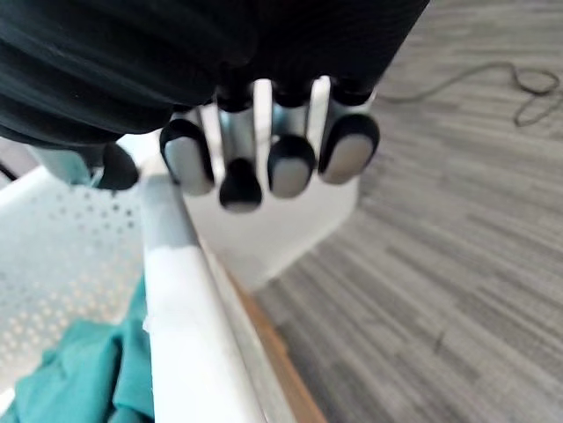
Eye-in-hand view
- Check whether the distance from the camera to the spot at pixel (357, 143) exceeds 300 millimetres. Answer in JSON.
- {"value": false}
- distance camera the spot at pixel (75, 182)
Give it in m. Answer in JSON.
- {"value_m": 0.124}
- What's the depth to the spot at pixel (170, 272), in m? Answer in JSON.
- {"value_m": 0.085}
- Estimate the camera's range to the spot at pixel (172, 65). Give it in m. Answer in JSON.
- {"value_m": 0.076}
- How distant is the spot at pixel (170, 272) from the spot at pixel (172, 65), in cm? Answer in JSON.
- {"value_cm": 6.2}
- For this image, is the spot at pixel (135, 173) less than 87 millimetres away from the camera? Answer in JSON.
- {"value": false}
